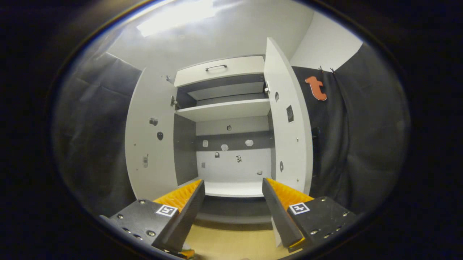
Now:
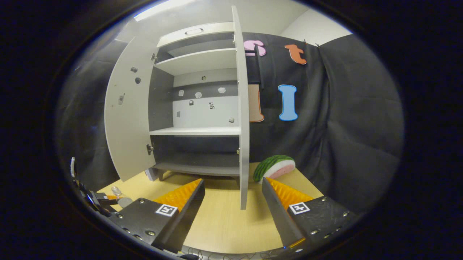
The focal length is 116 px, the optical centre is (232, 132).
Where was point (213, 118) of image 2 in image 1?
[242, 171]
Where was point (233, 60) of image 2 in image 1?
[265, 108]
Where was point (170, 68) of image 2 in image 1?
[193, 115]
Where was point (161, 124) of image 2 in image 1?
[186, 174]
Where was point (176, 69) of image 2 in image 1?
[198, 116]
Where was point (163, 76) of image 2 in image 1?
[184, 124]
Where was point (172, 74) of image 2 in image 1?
[193, 120]
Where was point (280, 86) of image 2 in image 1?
hidden
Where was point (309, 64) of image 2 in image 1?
[329, 98]
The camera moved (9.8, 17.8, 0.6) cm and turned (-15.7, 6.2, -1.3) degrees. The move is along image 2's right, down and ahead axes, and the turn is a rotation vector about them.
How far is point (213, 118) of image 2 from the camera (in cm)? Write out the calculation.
Same point in image 1: (242, 171)
Lens distortion: too large to triangulate
Depth ≈ 71.9 cm
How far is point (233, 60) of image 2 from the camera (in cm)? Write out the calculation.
Same point in image 1: (265, 108)
Lens distortion: too large to triangulate
Depth ≈ 53.8 cm
